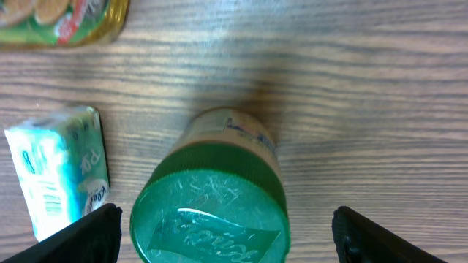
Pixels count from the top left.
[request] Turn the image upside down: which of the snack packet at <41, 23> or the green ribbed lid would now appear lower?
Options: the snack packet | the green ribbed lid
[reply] the snack packet
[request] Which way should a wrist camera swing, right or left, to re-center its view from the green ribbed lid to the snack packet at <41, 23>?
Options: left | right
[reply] left
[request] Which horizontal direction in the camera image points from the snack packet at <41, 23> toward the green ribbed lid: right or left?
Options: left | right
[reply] right
